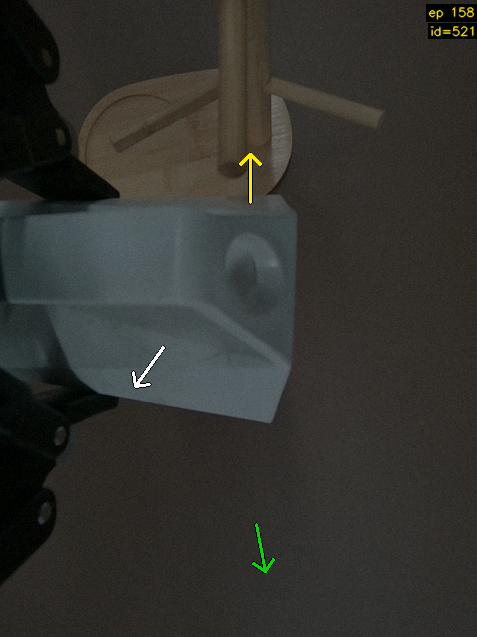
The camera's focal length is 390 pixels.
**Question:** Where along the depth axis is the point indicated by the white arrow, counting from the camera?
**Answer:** 13.1 cm

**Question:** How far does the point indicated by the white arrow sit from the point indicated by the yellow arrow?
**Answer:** 31.4 cm

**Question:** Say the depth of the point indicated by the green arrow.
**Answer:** 48.0 cm

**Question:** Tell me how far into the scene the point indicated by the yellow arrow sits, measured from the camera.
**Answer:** 37.9 cm

